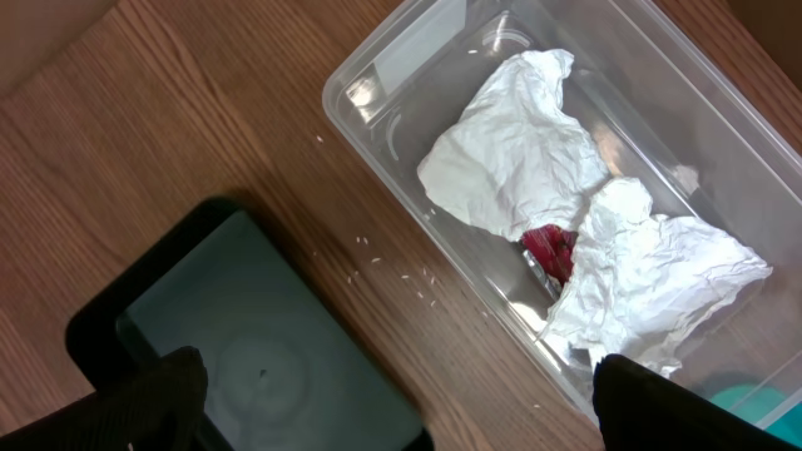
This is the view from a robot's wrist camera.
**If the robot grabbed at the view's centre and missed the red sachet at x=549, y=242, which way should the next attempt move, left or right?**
right

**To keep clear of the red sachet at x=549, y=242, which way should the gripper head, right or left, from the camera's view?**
left

